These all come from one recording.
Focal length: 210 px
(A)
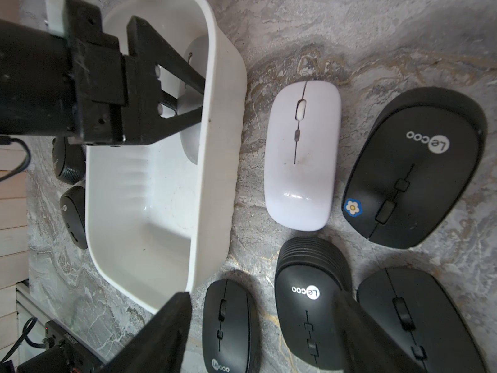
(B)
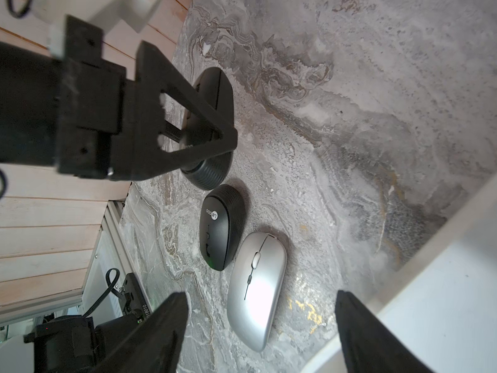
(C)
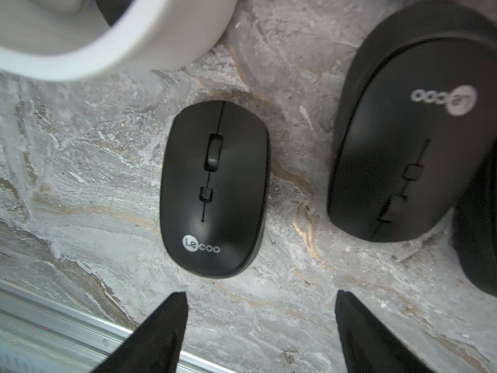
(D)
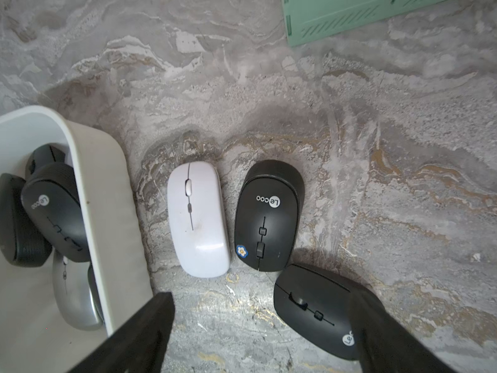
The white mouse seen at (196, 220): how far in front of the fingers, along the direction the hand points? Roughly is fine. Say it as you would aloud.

four inches

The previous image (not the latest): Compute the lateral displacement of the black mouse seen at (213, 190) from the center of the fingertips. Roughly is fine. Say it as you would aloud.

left: one inch

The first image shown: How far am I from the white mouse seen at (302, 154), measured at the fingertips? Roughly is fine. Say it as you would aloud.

four inches

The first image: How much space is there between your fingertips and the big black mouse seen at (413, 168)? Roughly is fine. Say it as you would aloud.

four inches

